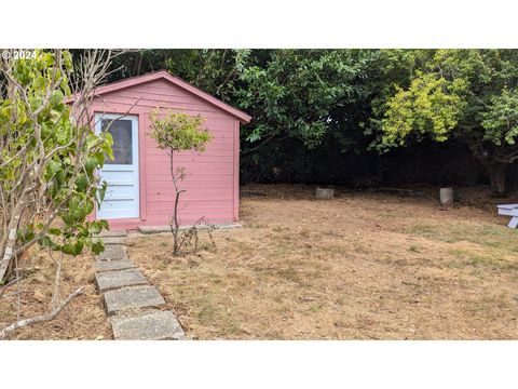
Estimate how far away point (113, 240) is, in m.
5.22
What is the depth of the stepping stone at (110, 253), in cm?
457.0
